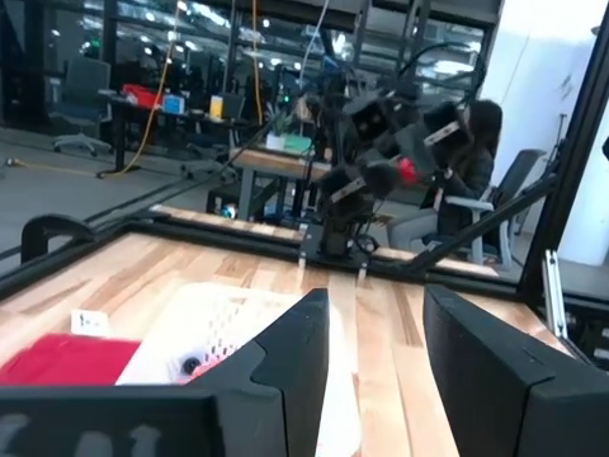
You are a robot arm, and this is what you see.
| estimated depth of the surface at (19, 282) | 0.52 meters |
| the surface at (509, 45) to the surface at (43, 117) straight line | 5.36 meters |
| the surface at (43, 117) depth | 5.14 meters |
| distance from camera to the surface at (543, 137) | 4.09 meters |
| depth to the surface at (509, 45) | 4.07 meters |
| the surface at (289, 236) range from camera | 0.89 meters |
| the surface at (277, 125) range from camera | 2.76 meters |
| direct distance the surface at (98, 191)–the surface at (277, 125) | 2.23 meters |
